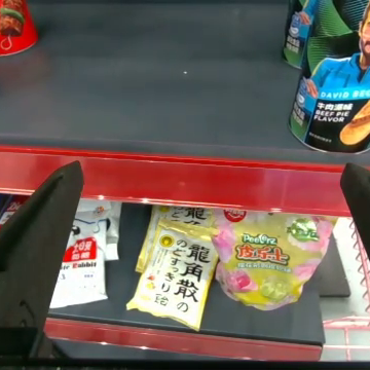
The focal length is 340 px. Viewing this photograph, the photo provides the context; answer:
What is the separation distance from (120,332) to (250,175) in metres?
0.464

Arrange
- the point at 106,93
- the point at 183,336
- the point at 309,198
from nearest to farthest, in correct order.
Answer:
1. the point at 309,198
2. the point at 106,93
3. the point at 183,336

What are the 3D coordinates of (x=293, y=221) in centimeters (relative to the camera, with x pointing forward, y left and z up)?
(48.6, -15.1, -5.1)

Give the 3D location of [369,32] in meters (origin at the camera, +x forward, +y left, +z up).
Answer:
(0.184, -0.098, 0.082)

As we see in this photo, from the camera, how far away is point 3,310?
74mm

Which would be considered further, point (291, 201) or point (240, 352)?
point (240, 352)

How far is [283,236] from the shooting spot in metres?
0.490

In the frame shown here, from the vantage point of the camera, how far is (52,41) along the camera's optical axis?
0.403 meters

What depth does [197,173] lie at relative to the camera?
25.6 cm

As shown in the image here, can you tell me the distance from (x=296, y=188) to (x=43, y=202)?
0.196 meters

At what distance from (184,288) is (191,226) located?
0.124m

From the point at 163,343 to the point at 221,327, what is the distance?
107mm

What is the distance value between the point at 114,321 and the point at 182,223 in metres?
0.214

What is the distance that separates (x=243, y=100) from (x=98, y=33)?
0.222 meters

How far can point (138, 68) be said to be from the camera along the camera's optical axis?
346 millimetres

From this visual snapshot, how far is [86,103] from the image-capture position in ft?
1.009

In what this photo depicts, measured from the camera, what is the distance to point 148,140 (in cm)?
26.4

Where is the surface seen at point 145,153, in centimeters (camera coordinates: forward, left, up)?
(26.0, 3.1, 2.4)

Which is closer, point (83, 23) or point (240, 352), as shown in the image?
point (83, 23)

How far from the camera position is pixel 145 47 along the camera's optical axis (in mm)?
378

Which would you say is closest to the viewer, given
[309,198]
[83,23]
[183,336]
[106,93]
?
[309,198]

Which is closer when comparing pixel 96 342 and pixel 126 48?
pixel 126 48

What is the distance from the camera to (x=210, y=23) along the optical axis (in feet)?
1.367
